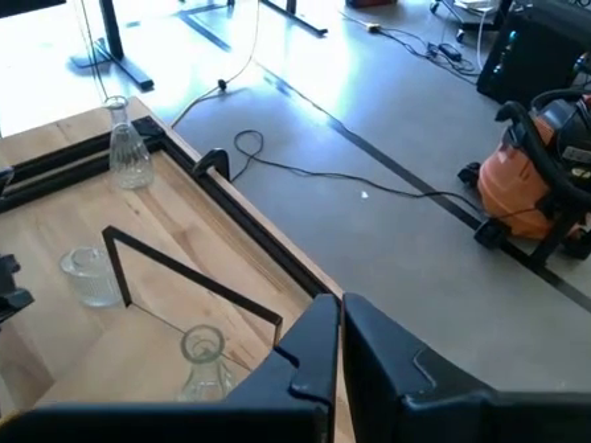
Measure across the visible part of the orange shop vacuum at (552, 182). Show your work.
True size ≈ 68.5 cm
Edges: (531, 103), (571, 253)
Apparent size = √((571 - 531)² + (253 - 103)²) = 155 px
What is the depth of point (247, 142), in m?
2.244
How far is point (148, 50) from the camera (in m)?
2.818
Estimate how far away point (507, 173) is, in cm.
176.5
